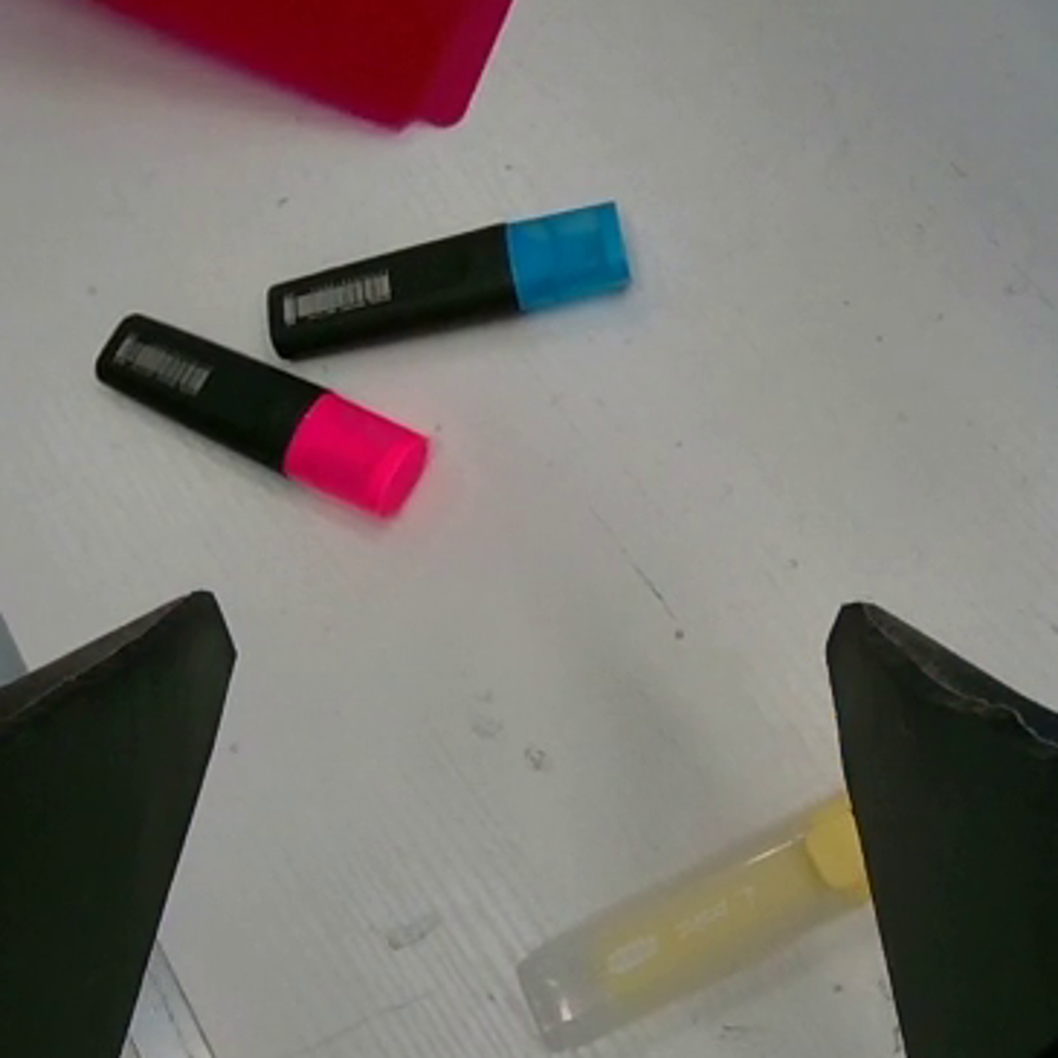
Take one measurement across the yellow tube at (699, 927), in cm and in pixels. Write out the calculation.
Actual size ≈ 2.4 cm
Edges: (675, 878), (723, 974)
Size in the image = √((723 - 675)² + (974 - 878)²) = 107 px
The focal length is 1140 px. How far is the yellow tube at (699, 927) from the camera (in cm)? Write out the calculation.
Distance = focal length × actual size / size in the image = 1140 × 2.4 / 107 = 25.6 cm
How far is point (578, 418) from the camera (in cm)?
31.6
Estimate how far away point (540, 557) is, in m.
0.305
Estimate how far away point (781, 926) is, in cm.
25.8
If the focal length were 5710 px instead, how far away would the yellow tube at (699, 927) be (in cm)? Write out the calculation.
Distance = focal length × actual size / size in the image = 5710 × 2.4 / 107 = 128.1 cm
